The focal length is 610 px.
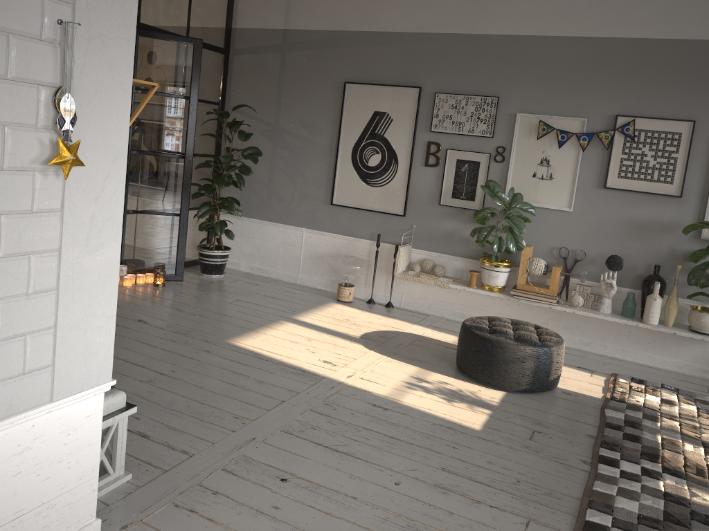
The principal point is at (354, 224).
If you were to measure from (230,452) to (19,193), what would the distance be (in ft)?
5.58

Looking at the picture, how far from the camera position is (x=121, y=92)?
76.8 inches

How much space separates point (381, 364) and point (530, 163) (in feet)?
7.44

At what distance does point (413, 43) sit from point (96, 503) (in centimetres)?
473

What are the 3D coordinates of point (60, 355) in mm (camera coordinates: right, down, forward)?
(-911, 410, 1899)

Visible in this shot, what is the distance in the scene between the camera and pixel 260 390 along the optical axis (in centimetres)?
363

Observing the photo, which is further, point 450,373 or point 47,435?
point 450,373

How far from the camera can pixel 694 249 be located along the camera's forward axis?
4.86 m

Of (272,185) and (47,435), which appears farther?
(272,185)

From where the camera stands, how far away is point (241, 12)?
6.60m

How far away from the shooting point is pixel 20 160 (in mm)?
1675

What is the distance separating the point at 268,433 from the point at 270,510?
655 mm

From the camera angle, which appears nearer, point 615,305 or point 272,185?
point 615,305

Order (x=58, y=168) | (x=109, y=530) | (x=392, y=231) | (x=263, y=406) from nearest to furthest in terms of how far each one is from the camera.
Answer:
(x=58, y=168) → (x=109, y=530) → (x=263, y=406) → (x=392, y=231)

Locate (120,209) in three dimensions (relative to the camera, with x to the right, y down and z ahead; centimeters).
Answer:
(-77, -5, 202)

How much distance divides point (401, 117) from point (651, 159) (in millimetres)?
2202

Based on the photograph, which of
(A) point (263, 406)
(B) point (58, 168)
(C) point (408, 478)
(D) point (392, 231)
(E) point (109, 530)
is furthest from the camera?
(D) point (392, 231)

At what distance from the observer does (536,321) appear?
5.43 meters

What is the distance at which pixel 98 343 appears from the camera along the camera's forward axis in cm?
203

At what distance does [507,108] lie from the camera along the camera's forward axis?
17.8ft

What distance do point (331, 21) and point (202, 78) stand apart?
4.85 feet

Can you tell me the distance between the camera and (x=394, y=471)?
2888 millimetres

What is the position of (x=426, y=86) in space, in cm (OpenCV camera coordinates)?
(68, -129, 574)
